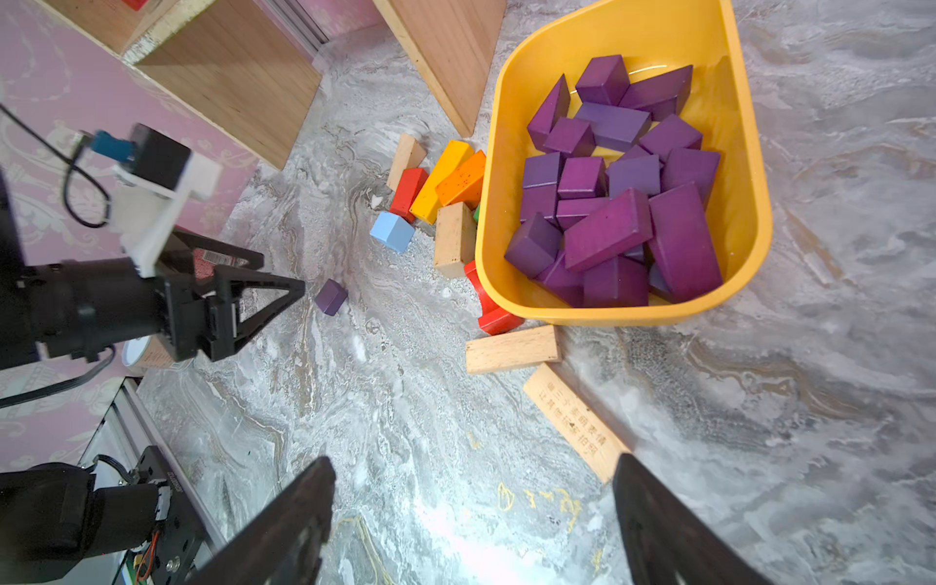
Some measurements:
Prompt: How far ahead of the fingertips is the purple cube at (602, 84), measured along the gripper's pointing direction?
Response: 25 cm

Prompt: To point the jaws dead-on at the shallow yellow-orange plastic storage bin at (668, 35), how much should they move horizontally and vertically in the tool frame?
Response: 16 cm right; 14 cm up

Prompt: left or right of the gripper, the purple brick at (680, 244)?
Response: right

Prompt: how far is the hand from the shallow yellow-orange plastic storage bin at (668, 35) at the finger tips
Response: 33 cm

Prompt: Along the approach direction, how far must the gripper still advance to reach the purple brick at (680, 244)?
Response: 13 cm

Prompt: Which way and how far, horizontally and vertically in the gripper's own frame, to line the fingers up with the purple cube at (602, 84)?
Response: 11 cm right; 11 cm up

